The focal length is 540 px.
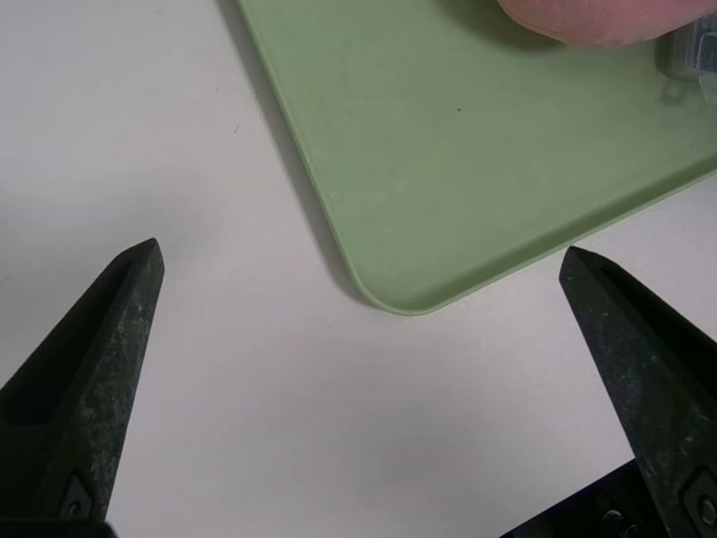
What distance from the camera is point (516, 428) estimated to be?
0.986 feet

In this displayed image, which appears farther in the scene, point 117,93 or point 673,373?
point 117,93

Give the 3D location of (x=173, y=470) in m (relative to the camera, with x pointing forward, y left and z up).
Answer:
(0.250, 0.090, -0.097)

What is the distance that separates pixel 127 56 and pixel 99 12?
0.022 meters

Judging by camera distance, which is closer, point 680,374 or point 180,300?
point 680,374

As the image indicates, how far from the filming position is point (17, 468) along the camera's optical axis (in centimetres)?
6.3

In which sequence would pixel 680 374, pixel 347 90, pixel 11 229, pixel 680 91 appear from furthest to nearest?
pixel 680 91 → pixel 347 90 → pixel 11 229 → pixel 680 374

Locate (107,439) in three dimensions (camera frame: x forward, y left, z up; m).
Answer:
(0.084, 0.041, -0.028)

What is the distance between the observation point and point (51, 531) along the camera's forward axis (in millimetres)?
55

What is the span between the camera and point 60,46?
0.229m

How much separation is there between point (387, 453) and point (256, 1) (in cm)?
23.3

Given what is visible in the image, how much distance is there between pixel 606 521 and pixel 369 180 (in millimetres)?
246

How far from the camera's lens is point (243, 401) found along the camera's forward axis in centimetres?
25.8

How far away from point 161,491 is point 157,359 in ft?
0.211

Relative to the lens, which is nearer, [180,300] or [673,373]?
[673,373]

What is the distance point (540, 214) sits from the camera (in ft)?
0.972

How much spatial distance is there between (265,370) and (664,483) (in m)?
0.197

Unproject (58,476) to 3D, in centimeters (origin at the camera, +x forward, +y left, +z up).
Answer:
(6.6, 3.9, -2.7)

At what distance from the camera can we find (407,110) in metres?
0.273

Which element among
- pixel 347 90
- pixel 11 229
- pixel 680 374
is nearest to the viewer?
pixel 680 374

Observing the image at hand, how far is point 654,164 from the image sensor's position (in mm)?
315

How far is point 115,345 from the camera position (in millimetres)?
89

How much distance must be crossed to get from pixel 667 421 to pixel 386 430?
20.5cm
